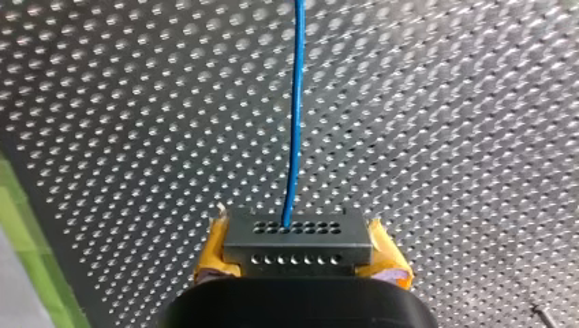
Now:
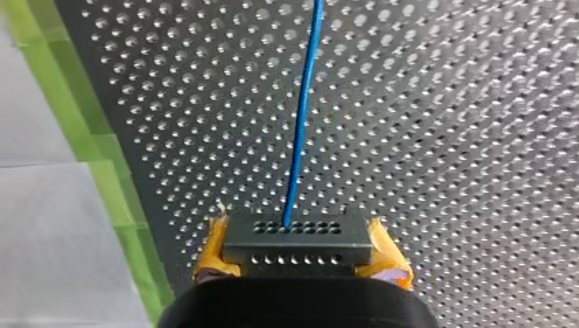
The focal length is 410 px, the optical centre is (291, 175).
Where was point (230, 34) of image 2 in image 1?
[110, 60]
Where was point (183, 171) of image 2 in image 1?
[81, 195]
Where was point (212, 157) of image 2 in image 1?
[109, 180]
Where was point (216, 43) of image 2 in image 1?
[97, 68]
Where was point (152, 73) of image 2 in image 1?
[36, 99]
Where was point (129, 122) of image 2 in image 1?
[18, 148]
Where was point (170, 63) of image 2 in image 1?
[52, 89]
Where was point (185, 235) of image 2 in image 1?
[91, 257]
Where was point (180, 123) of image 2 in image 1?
[72, 148]
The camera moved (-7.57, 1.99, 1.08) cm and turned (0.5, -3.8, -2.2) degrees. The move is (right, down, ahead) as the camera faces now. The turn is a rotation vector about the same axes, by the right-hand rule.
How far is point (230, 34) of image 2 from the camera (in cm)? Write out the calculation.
Same point in image 1: (110, 60)
Lens distortion: small
Corrected for the turn = (110, 60) rotated by (-0.5, 3.8, 2.2) degrees = (146, 61)
Shift in x = 146 - 230 = -84 px
Pixels from centre = 146 - 291 = -145 px
Depth = (focal length * move right - pixels from centre * move ahead) / shift = (410 * (-7.57) - (-145) * 1.08) / (-84) = (-3103.7 - (-156.6)) / (-84) = -2947.1 / (-84) = 35.1 cm
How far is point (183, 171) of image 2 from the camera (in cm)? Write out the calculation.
Same point in image 1: (81, 195)
Lens distortion: small
Corrected for the turn = (81, 195) rotated by (-0.5, 3.8, 2.2) degrees = (114, 191)
Shift in x = 114 - 183 = -69 px
Pixels from centre = 114 - 291 = -177 px
Depth = (focal length * move right - pixels from centre * move ahead) / shift = (410 * (-7.57) - (-177) * 1.08) / (-69) = (-3103.7 - (-191.16)) / (-69) = -2912.54 / (-69) = 42.2 cm
